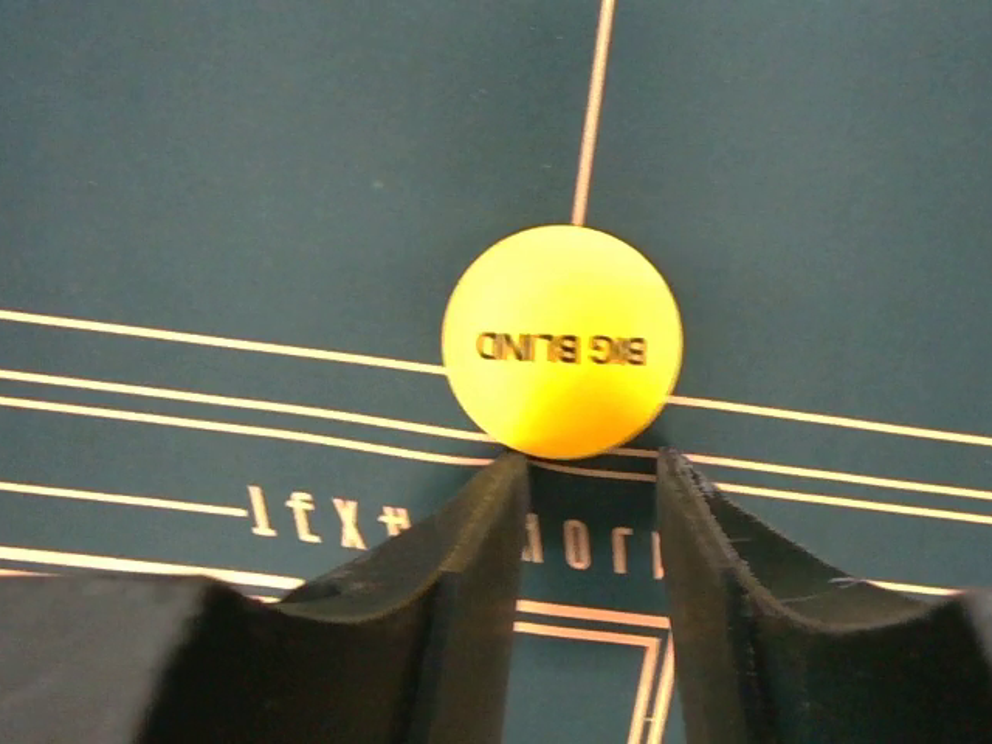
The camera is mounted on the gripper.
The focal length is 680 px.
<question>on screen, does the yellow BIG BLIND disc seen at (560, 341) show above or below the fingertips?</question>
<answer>above</answer>
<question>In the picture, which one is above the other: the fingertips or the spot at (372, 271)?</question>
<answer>the spot at (372, 271)</answer>
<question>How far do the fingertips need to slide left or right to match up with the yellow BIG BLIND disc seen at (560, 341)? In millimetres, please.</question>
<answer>left: 5</answer>
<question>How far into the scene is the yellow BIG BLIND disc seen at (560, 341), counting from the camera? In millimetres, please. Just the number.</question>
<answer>133</answer>
